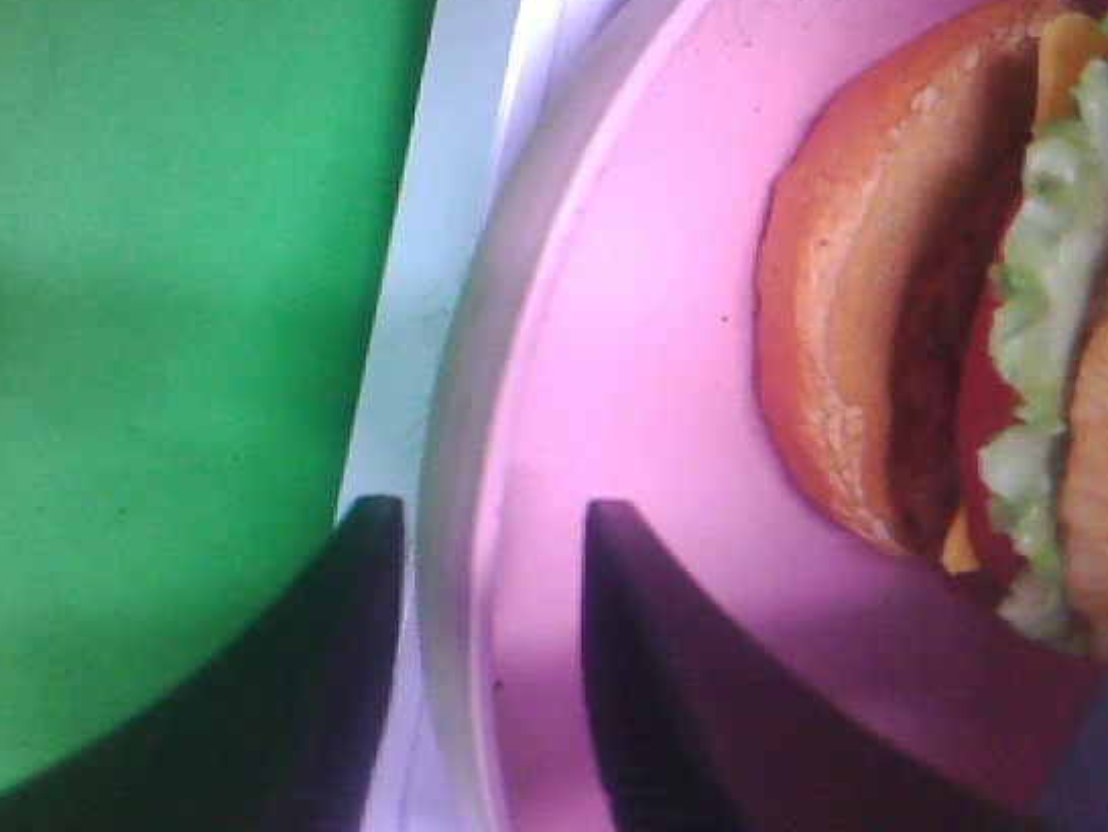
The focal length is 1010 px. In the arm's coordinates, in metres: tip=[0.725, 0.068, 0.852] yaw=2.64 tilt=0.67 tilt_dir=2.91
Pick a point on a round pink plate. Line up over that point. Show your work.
Round pink plate: pixel (647, 326)
Going straight down, the gripper lands at: (455, 541)
Gap right in the image ≈ 0.061 m
Gap up in the image ≈ 0.015 m
Image right, in the arm's axes = (cos(yaw), sin(yaw)) = (cos(2.64), sin(2.64)) = (-0.877, 0.481)
Image up, in the arm's axes = (-sin(yaw), cos(yaw)) = (-0.481, -0.877)
Move = gap right × image right + gap up × image up = 0.061 × (-0.877, 0.481) + 0.015 × (-0.481, -0.877) = (-0.061, 0.016) m
Target = tip + move = (0.725, 0.068) + (-0.061, 0.016) = (0.664, 0.084) m
Length of the move = √((-0.061)² + 0.016²) = 0.063 m
Lined up before the move (within 0.02 m)? 0.063 ≥ 0.02, so no
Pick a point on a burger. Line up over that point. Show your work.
Burger: pixel (891, 326)
Going straight down, the gripper lands at: (455, 541)
Gap right in the image ≈ 0.096 m
Gap up in the image ≈ 0.016 m
Image right, in the arm's axes = (cos(yaw), sin(yaw)) = (cos(2.64), sin(2.64)) = (-0.877, 0.481)
Image up, in the arm's axes = (-sin(yaw), cos(yaw)) = (-0.481, -0.877)
Move = gap right × image right + gap up × image up = 0.096 × (-0.877, 0.481) + 0.016 × (-0.481, -0.877) = (-0.092, 0.032) m
Target = tip + move = (0.725, 0.068) + (-0.092, 0.032) = (0.633, 0.100) m
Length of the move = √((-0.092)² + 0.032²) = 0.097 m
Lined up before the move (within 0.02 m)? 0.097 ≥ 0.02, so no
